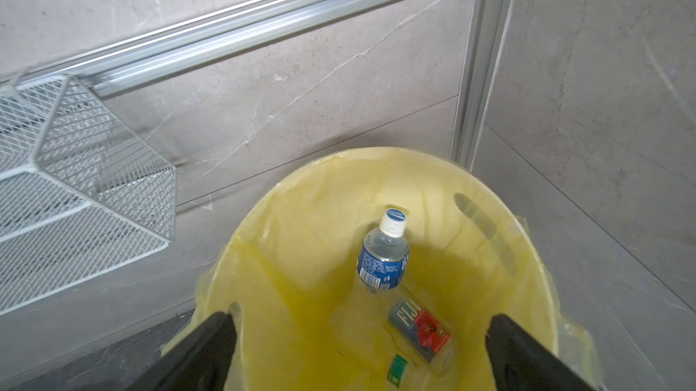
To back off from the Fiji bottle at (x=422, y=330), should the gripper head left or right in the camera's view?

left

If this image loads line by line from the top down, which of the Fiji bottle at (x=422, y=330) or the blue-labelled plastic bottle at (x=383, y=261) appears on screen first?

the blue-labelled plastic bottle

